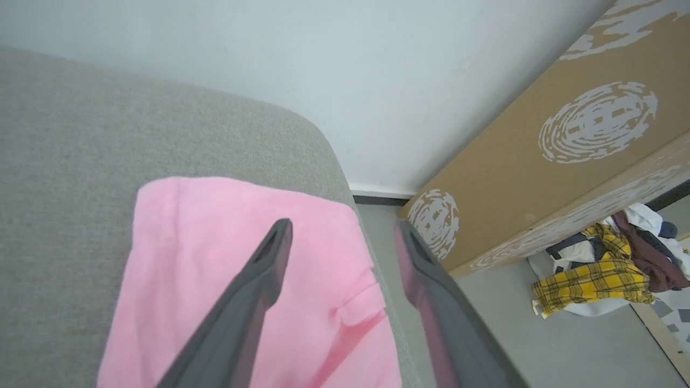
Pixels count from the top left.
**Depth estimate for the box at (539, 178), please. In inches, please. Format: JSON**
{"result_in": 20.0}

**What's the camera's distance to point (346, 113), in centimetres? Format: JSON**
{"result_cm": 53.8}

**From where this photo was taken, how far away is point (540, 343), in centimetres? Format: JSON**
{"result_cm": 69.5}

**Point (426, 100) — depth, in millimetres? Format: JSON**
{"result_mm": 567}

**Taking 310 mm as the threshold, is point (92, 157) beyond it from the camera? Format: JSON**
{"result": false}

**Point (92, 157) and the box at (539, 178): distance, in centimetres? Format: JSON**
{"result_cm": 65.4}

